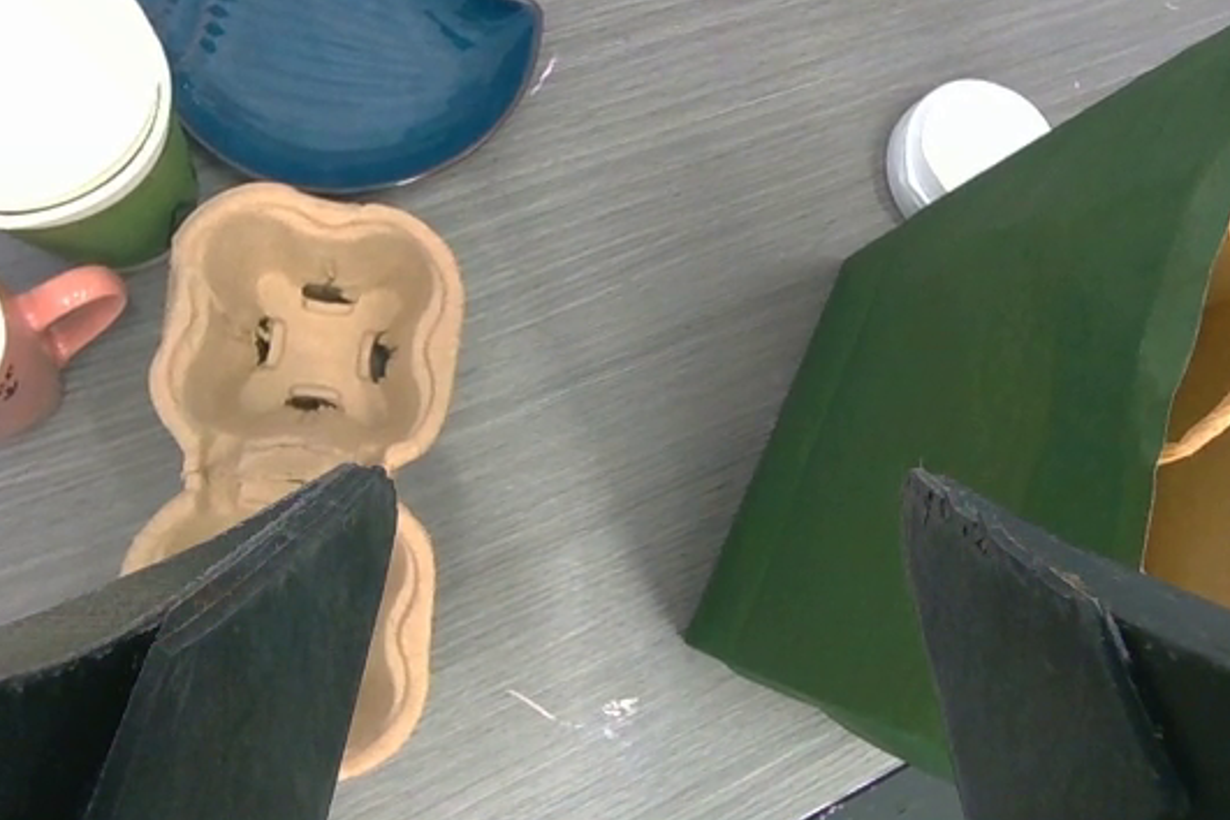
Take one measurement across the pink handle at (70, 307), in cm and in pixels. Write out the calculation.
Actual span ≈ 3.5 cm
Opposite edges: (37, 333), (114, 274)
Span in the image = √((114 - 37)² + (333 - 274)²) = 97 px
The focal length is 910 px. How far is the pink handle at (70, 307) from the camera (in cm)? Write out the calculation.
Distance from the camera = focal length × actual span / span in the image = 910 × 3.5 / 97 = 32.8 cm
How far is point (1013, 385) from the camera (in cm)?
23.7
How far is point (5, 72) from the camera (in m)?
0.269
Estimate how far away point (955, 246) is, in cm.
31.9
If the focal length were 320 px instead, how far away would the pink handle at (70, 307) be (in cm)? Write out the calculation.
Distance from the camera = focal length × actual span / span in the image = 320 × 3.5 / 97 = 11.5 cm
